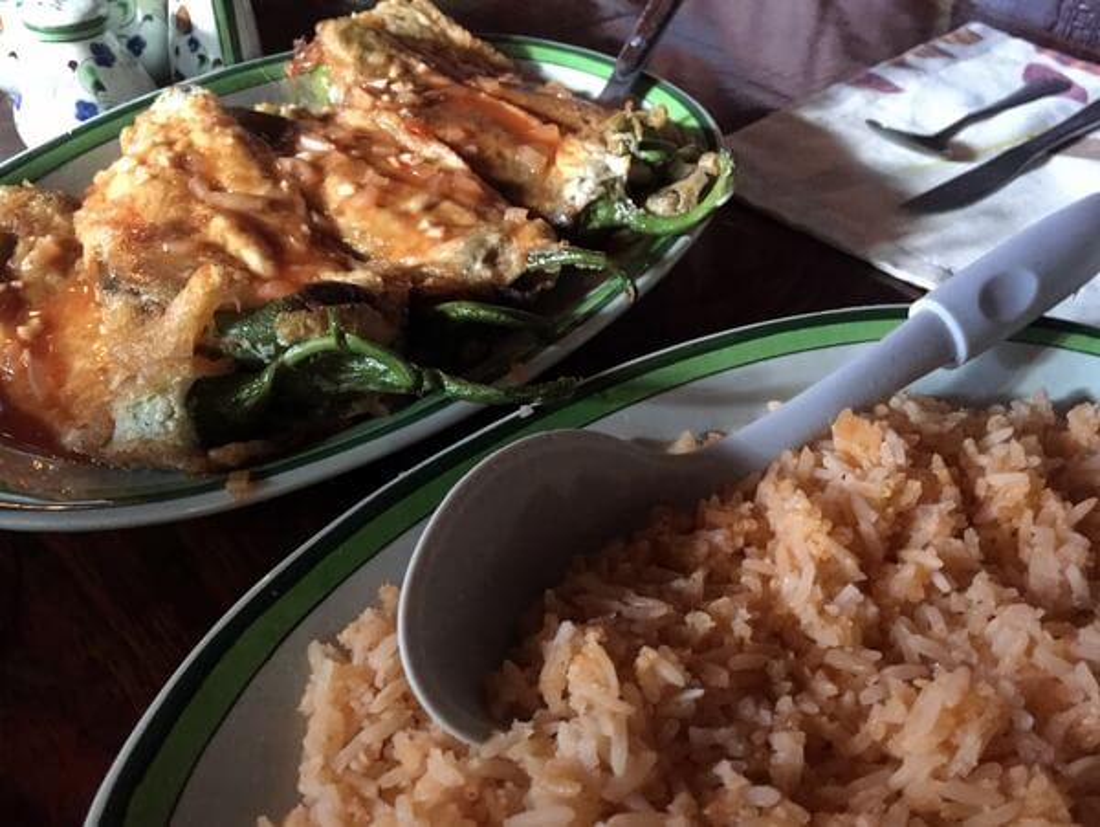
Not the pixel distance, the real one: how far is the fork handle seen at column 1009, row 103 from the fork seen at column 972, row 118? Measure in centimeters. Roughly is fine.
Answer: Around 3 centimetres
i need the depth for the fork handle seen at column 1009, row 103
Measure in centimeters. Roughly is fine.
Answer: Around 96 centimetres
